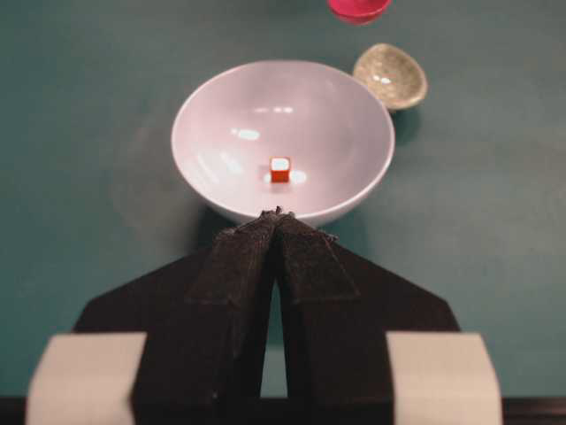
(1) What distance separates the spot at (347, 289) from the camera? Round it. Spell it out.
Solution: eight centimetres
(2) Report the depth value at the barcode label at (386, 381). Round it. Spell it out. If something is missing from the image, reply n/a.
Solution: n/a
